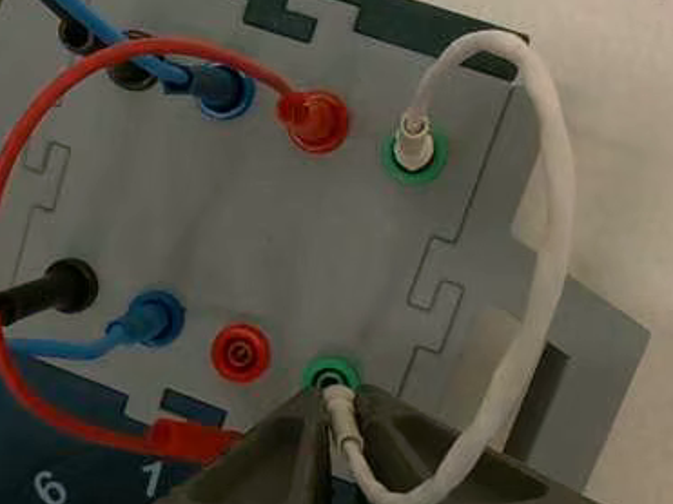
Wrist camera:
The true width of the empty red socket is 14 mm.
